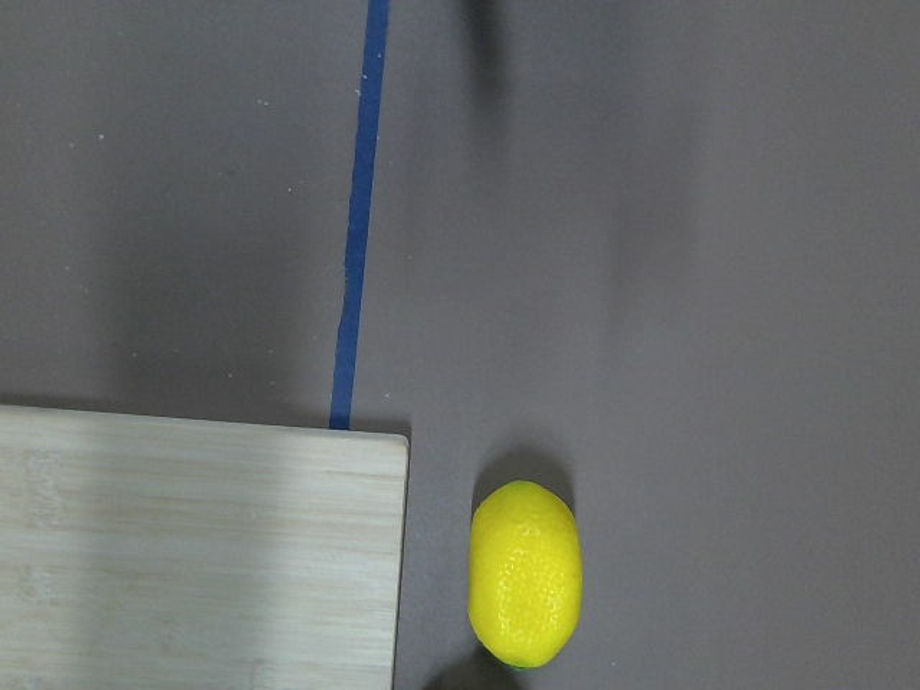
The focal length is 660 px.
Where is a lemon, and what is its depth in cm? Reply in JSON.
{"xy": [525, 552], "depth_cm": 29.2}
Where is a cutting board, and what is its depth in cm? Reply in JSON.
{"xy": [183, 554], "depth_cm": 31.8}
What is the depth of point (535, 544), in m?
0.29
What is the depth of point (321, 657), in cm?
32.5
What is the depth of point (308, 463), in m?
0.32
